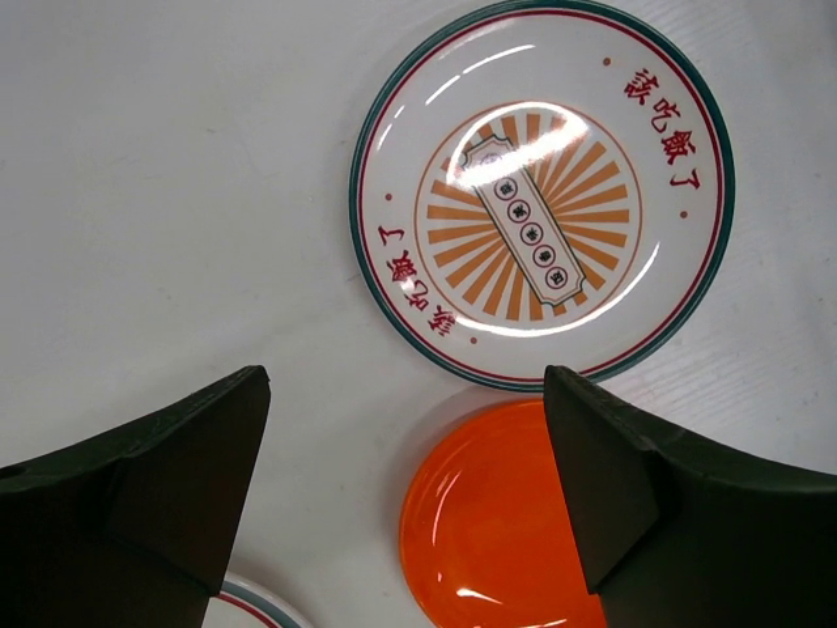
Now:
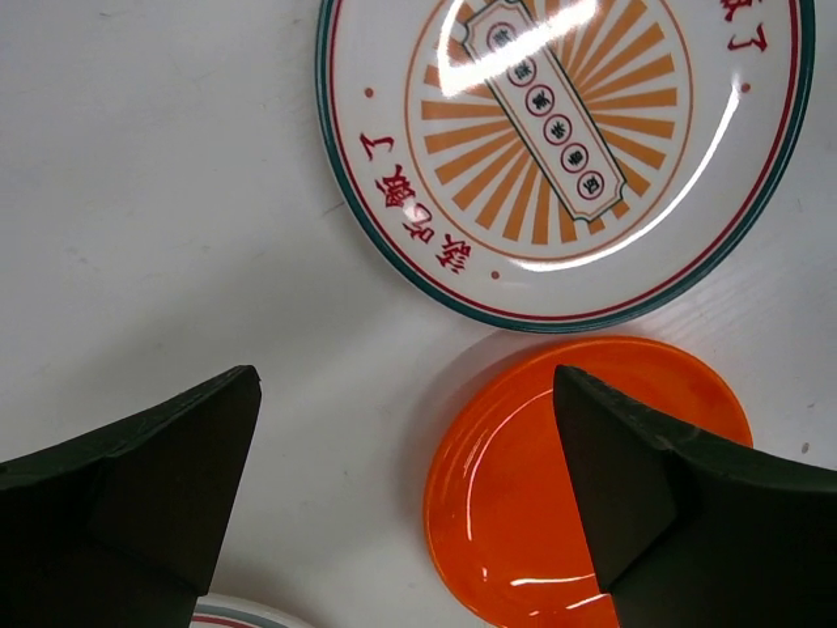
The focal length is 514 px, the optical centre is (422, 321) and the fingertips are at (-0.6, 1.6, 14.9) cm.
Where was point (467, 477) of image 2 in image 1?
[439, 498]
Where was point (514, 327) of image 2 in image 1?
[486, 383]
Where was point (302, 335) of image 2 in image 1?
[320, 373]
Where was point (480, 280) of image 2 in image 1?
[461, 343]
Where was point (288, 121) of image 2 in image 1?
[326, 213]
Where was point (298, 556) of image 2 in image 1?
[298, 552]
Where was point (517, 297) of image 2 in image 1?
[490, 359]
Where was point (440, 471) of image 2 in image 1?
[416, 491]
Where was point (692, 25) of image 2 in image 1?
[642, 165]
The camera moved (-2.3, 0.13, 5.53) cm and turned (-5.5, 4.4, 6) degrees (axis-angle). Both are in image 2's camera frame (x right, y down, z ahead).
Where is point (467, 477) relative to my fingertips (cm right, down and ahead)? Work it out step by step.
Match in image 1: (439, 498)
Lens distortion: small
Without the rotation = (439, 498) rotated by (5.5, -4.4, -6) degrees = (415, 444)
Disparity in x = 415 - 467 = -52 px
Pixels from centre = 415 - 422 = -7 px
Depth = (focal length * move right - pixels from centre * move ahead) / disparity = (514 * (-2.3) - (-7) * 5.53) / (-52) = (-1182.2 - (-38.71)) / (-52) = -1143.49 / (-52) = 22.0 cm
Right of the camera = (x - centre x) * depth / focal length = (467 - 422) * 22.0 / 514 = 1.9 cm
Down from the camera = (y - centre y) * depth / focal length = (477 - 321) * 22.0 / 514 = 6.7 cm
Offset = (right, down, depth) - fingertips = (1.9, 6.7, 22.0) - (-0.6, 1.6, 14.9) = (2.5, 5.1, 7.1) cm
Is that point where the fingertips would close? no
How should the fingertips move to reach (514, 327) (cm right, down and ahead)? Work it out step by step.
Match in image 1: (486, 383)
Lens distortion: small
Without the rotation = (486, 383) rotated by (5.5, -4.4, -6) degrees = (449, 328)
Disparity in x = 449 - 514 = -65 px
Pixels from centre = 449 - 422 = 27 px
Depth = (focal length * move right - pixels from centre * move ahead) / disparity = (514 * (-2.3) - 27 * 5.53) / (-65) = (-1182.2 - 149.31) / (-65) = -1331.51 / (-65) = 20.5 cm
Right of the camera = (x - centre x) * depth / focal length = (514 - 422) * 20.5 / 514 = 3.7 cm
Down from the camera = (y - centre y) * depth / focal length = (327 - 321) * 20.5 / 514 = 0.2 cm
Offset = (right, down, depth) - fingertips = (3.7, 0.2, 20.5) - (-0.6, 1.6, 14.9) = (4.3, -1.4, 5.6) cm
Is that point where the fingertips would close? no
